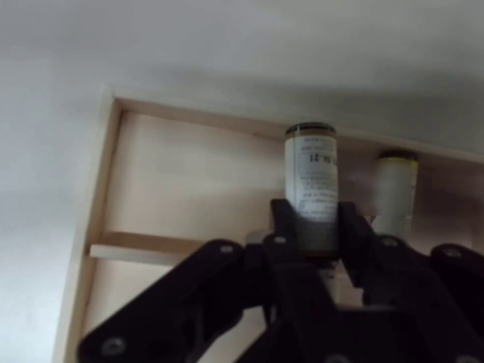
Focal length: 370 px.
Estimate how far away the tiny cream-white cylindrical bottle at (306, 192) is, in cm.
16.1
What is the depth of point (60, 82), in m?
0.220
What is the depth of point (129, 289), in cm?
21.1
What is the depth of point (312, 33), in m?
0.255
